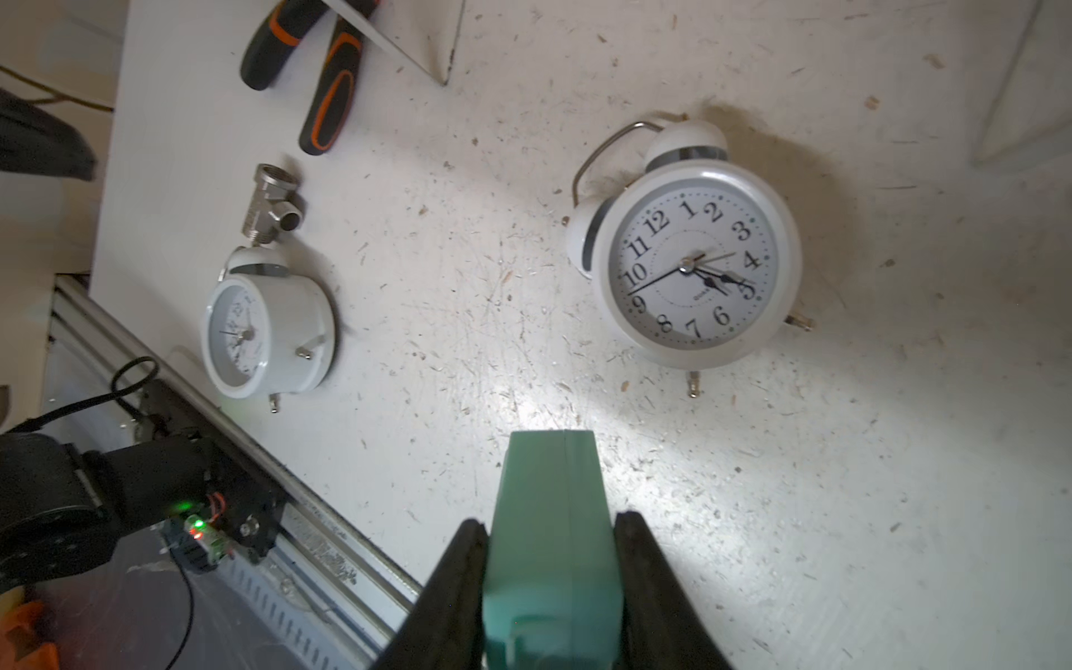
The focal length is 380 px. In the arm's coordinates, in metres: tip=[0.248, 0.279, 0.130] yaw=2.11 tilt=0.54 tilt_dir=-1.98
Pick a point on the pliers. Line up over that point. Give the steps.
Pliers: pixel (281, 24)
Spot straight below the gripper: (547, 542)
Gap right in the picture: about -0.228 m
Gap up in the picture: about 0.236 m
Picture right, in the arm's axes = (cos(yaw), sin(yaw)) = (cos(2.11), sin(2.11)) = (-0.513, 0.858)
Picture up, in the arm's axes = (-sin(yaw), cos(yaw)) = (-0.858, -0.513)
Move = gap right * picture right + gap up * picture up = -0.228 * (-0.513, 0.858) + 0.236 * (-0.858, -0.513) = (-0.086, -0.317) m
Goal = tip + move = (0.248, 0.279) + (-0.086, -0.317) = (0.162, -0.038) m
Distance to move = sqrt((-0.086)^2 + (-0.317)^2) = 0.328 m
Lined up already (within 0.02 m)? 0.328 >= 0.02, so no
